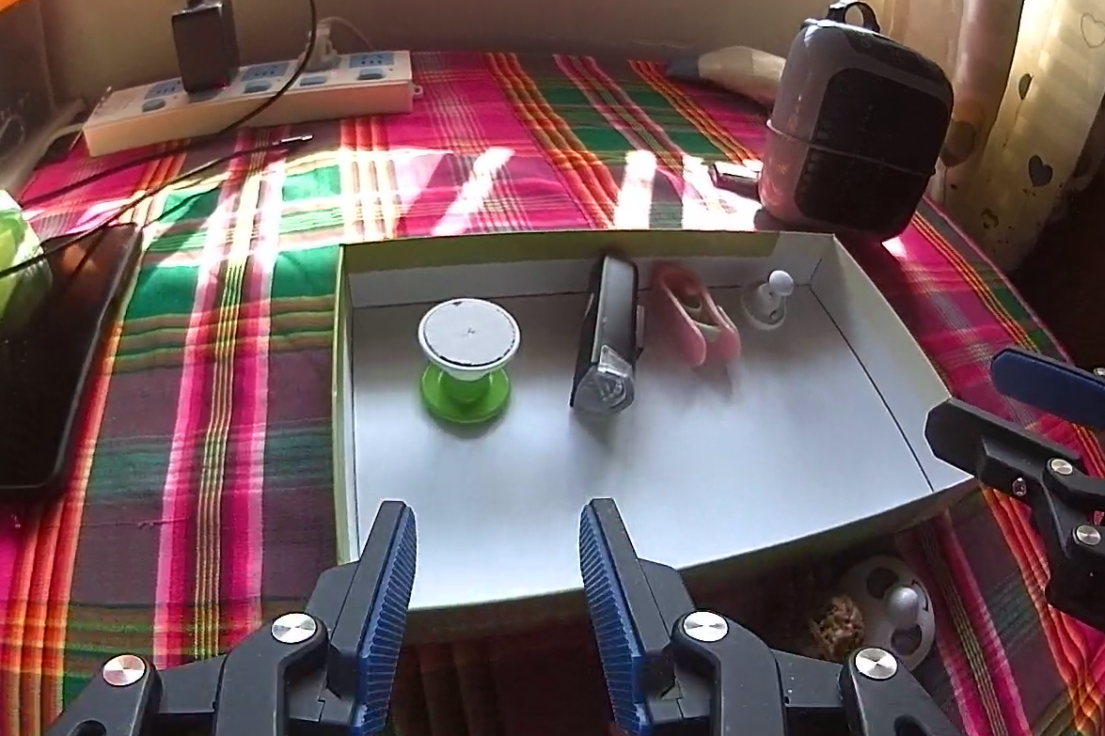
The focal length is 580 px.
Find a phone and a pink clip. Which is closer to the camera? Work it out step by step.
Phone: at (13, 436), depth ≈ 17.3 cm
Pink clip: at (702, 330), depth ≈ 23.0 cm
Compare the depths: 17.3 < 23.0
Closer to the camera: phone
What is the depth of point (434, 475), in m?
0.192
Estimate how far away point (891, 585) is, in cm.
15.2
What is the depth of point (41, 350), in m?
0.205
